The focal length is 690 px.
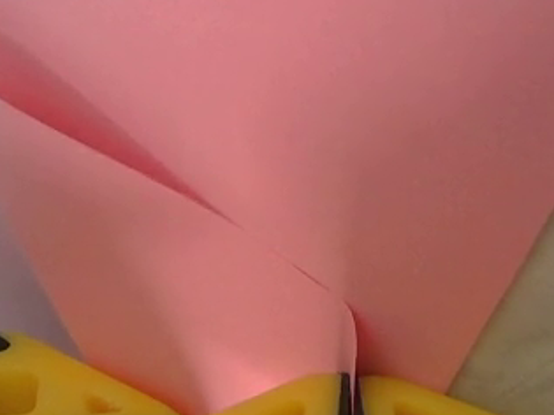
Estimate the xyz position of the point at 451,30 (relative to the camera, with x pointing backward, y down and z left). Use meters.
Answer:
(-0.062, -0.016, -0.016)

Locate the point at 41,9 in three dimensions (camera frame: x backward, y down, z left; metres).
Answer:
(-0.097, -0.027, 0.032)

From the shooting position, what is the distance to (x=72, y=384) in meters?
0.11

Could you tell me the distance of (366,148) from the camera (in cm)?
7.4

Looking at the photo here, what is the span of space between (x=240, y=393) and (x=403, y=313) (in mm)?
34

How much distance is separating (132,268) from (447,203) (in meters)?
0.05

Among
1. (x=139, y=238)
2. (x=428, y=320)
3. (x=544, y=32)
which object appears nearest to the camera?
(x=544, y=32)

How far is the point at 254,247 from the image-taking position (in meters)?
0.09

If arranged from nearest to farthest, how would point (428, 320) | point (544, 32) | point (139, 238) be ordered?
1. point (544, 32)
2. point (428, 320)
3. point (139, 238)

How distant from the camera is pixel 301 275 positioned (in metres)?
0.09

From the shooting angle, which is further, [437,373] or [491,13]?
[437,373]

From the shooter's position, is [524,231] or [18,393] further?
[18,393]

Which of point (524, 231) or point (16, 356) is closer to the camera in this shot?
point (524, 231)

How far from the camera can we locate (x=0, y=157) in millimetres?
118

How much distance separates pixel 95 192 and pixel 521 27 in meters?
0.07

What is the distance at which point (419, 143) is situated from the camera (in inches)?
2.74

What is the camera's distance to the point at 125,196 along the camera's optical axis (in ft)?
0.34

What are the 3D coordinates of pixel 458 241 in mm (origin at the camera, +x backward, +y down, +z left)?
(-72, 4, -19)

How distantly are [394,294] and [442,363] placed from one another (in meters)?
0.01

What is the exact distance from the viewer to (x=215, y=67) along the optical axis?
8.2cm

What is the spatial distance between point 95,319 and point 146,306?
15 mm

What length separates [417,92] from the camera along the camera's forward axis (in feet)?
0.22

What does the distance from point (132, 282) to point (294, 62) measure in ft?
0.16
